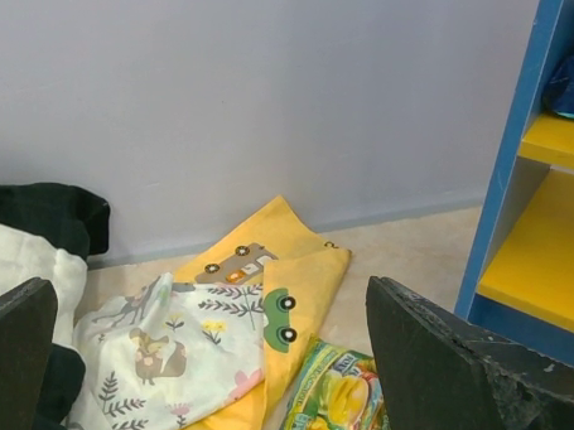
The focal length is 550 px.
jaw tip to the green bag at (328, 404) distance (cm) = 39
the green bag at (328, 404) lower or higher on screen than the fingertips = lower
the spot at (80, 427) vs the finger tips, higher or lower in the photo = lower
